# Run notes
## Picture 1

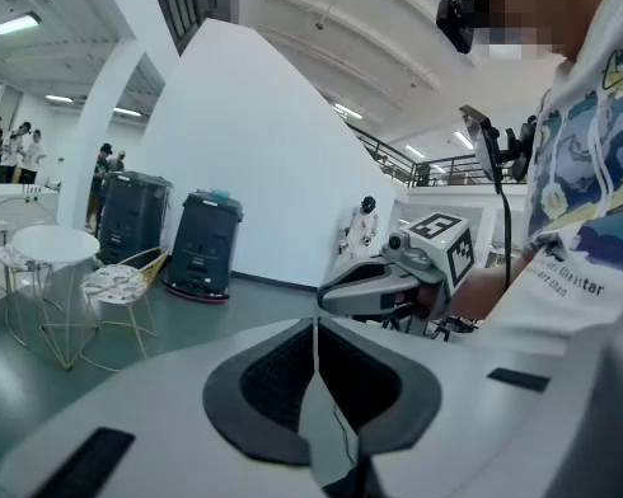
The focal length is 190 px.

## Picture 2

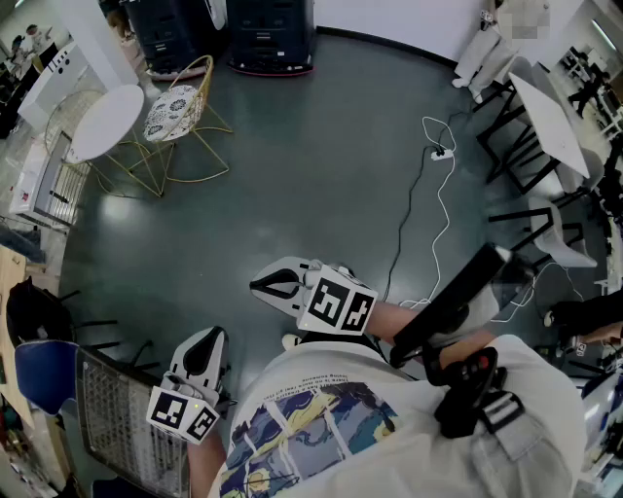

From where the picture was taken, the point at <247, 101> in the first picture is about 2.09 m away.
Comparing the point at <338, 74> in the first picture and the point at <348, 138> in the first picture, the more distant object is the point at <338, 74> in the first picture.
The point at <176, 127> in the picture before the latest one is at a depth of 1.92 m.
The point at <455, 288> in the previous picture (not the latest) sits 0.19 m from the camera.
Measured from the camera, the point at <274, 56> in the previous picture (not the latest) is 1.98 m away.
